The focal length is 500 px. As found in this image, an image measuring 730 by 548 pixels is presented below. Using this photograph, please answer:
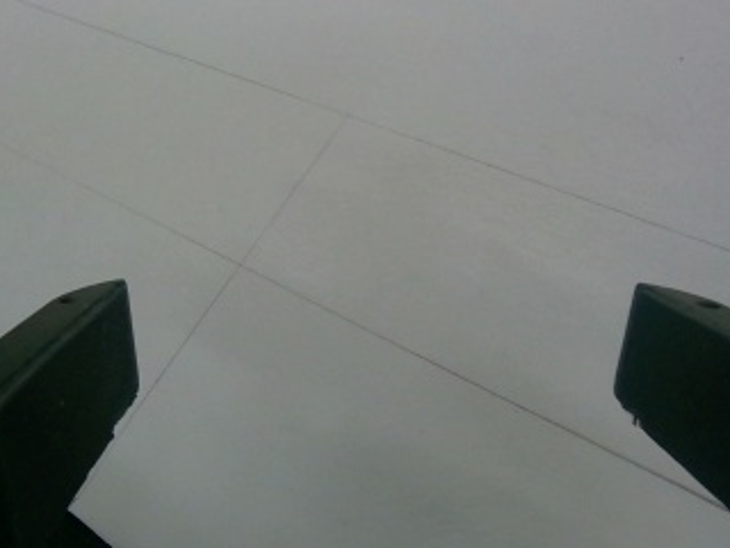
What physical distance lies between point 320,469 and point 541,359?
8.8cm

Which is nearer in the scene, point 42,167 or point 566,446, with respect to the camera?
point 566,446

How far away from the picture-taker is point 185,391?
18.4 cm

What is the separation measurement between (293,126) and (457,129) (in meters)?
0.08

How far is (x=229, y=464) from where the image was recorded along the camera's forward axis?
0.565 ft

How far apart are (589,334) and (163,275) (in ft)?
0.56

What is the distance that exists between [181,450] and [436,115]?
0.18 meters

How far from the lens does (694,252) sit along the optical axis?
0.655 feet

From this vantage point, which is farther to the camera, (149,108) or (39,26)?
(39,26)

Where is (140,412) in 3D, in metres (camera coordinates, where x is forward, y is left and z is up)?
(0.181, 0.085, -0.052)

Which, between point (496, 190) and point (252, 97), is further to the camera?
point (252, 97)

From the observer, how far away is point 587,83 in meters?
0.24

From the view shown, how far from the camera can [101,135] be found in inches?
9.66

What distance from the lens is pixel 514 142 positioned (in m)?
0.23

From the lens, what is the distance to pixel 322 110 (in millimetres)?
244

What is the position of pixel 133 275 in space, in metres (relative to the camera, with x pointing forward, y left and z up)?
(0.208, 0.101, 0.000)

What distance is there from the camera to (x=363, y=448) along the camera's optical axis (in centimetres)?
17.3
